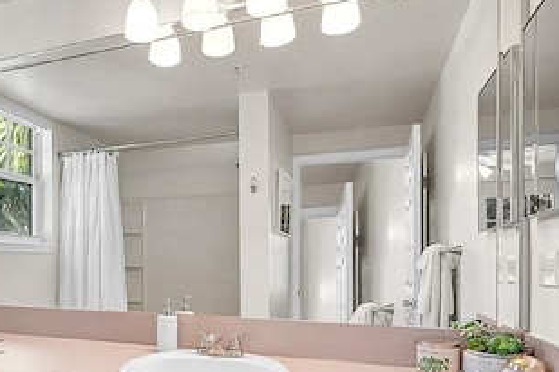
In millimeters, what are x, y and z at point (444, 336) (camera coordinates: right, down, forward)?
(472, 465, 1526)

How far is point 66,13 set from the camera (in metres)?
1.94

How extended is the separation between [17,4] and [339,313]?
184 cm

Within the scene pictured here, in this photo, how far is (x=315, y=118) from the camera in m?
1.69

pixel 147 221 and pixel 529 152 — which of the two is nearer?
pixel 529 152

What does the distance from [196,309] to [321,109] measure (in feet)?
2.66

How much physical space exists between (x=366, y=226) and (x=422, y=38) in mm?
597

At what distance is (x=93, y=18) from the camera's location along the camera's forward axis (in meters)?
1.90

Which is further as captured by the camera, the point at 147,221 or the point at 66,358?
the point at 147,221

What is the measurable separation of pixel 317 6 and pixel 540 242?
966 mm

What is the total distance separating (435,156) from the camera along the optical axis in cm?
162

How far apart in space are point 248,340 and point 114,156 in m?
0.89

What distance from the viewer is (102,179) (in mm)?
1840

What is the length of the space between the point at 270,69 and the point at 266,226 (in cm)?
54

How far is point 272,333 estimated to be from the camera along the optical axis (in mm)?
1598

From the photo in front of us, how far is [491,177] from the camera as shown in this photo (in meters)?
1.54

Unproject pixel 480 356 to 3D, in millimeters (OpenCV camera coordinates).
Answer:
(499, 454, 1332)

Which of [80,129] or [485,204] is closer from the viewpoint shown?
[485,204]

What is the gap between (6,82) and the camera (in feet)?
6.48

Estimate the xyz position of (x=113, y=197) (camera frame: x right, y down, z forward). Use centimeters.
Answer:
(-67, 4, 183)

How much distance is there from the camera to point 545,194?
1.30 metres
